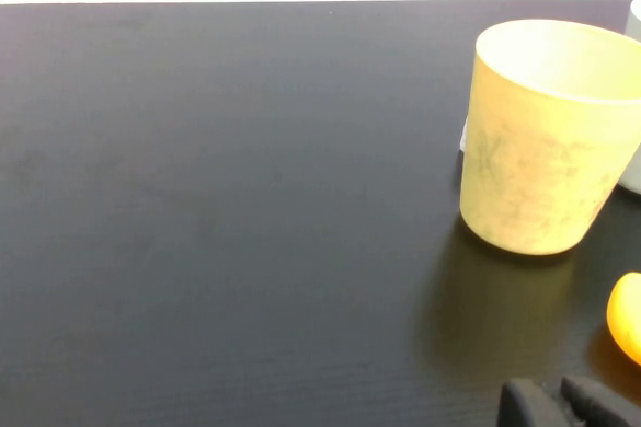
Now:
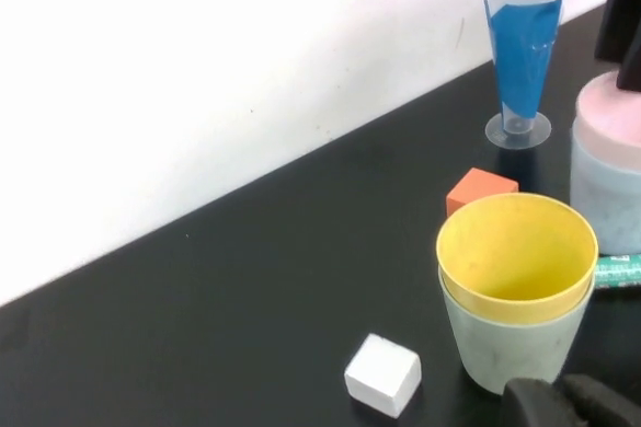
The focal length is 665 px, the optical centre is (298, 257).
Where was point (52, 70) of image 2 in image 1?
out of view
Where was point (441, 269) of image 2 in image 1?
out of view
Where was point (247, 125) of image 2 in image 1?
out of view
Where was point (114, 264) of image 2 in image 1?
[249, 9]
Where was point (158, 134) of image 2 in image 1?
out of view
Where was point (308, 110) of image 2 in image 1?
out of view
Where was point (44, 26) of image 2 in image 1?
out of view
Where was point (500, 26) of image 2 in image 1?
out of view
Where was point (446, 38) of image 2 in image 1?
out of view
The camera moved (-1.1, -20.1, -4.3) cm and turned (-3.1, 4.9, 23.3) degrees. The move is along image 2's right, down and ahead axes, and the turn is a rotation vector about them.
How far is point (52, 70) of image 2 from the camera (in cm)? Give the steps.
Same point in image 1: out of view, so can't triangulate
Depth by eye ≈ 47.8 cm
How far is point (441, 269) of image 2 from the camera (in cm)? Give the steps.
Same point in image 1: out of view, so can't triangulate
Depth by eye ≈ 35.4 cm
